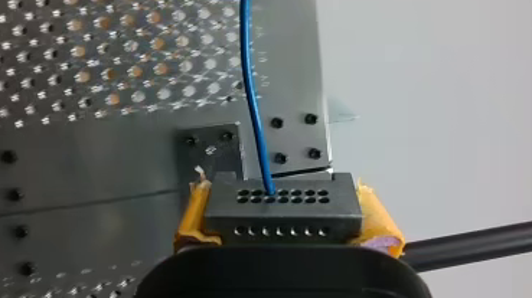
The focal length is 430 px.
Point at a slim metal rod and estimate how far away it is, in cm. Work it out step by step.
Location: (508, 241)
Endpoints: (490, 230), (495, 258)
Span in the image = sqrt((495 - 490)^2 + (258 - 230)^2) = 28 px
Physical span: about 2.8 cm
Distance from the camera = focal length * physical span / span in the image = 430 * 2.8 / 28 = 43.0 cm
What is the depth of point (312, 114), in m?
0.37
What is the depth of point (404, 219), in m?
0.42
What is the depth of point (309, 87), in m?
0.37
